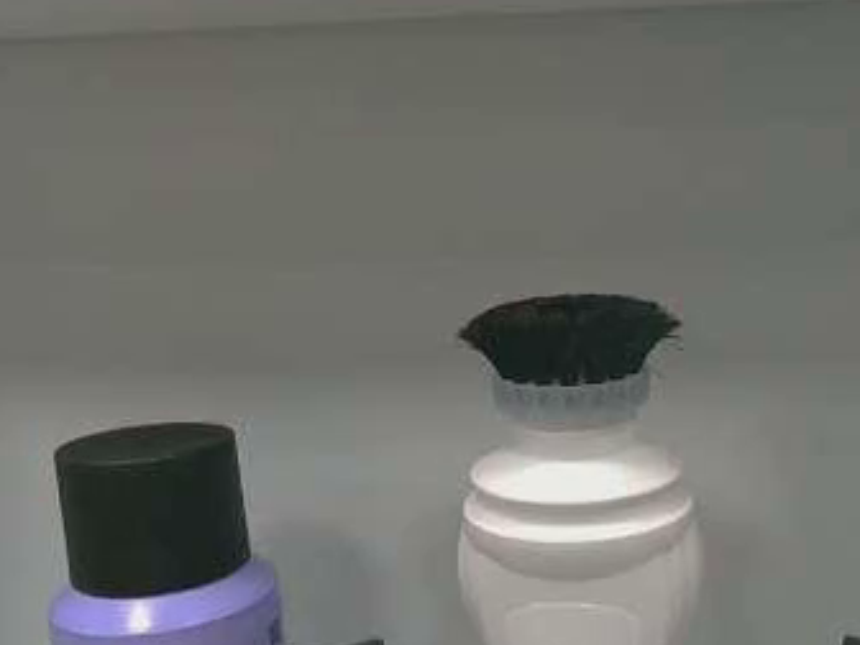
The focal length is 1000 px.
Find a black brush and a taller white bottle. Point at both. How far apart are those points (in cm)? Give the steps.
Black brush: at (551, 339), depth ≈ 15.8 cm
Taller white bottle: at (579, 549), depth ≈ 16.1 cm
Gap across the image ≈ 3.4 cm
Depth gap = 16.1 - 15.8 = 0.3 cm
Straight-line distance = √(gap across the image² + depth gap²) = √(3.4² + 0.3²) = 3.4 cm
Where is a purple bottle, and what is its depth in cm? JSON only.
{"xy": [170, 607], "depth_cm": 19.0}
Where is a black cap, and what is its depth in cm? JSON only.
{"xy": [154, 515], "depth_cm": 18.9}
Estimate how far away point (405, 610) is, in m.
0.258
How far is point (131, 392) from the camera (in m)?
0.250
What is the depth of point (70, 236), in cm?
24.3
